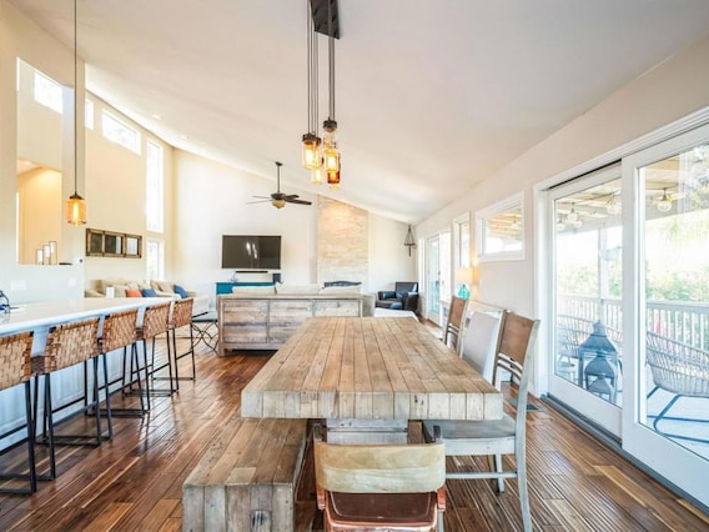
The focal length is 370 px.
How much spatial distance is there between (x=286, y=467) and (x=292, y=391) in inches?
20.4

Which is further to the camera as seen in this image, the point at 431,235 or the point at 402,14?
the point at 431,235

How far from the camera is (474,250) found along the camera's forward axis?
5173 mm

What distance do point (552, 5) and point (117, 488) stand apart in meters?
3.42

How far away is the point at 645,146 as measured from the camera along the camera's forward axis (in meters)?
2.21

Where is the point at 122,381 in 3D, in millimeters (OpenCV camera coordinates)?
(-2160, 1076, 3347)

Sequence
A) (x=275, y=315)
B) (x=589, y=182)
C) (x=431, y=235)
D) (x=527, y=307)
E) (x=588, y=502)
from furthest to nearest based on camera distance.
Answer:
(x=431, y=235)
(x=275, y=315)
(x=527, y=307)
(x=589, y=182)
(x=588, y=502)

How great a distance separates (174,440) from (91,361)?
1.32 m

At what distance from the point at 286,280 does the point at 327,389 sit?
982 centimetres

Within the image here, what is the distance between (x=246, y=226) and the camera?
35.6 ft

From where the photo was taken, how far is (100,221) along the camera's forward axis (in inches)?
299

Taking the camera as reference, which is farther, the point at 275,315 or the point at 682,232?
the point at 275,315

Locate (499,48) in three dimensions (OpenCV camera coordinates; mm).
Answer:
(855, -1284, 2177)

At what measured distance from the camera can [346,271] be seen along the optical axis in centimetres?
1065

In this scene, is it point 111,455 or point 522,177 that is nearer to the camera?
point 111,455

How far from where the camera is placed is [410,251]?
35.9 ft

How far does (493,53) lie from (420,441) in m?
2.58

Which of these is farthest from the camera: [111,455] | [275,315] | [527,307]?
[275,315]

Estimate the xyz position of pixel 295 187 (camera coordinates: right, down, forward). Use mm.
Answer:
(-1804, -2353, 10990)

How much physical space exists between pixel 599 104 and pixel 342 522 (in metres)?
2.94

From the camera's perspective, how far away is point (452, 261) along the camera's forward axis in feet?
21.7

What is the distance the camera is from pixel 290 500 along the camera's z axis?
56.4 inches

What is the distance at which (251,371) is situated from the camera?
14.3ft
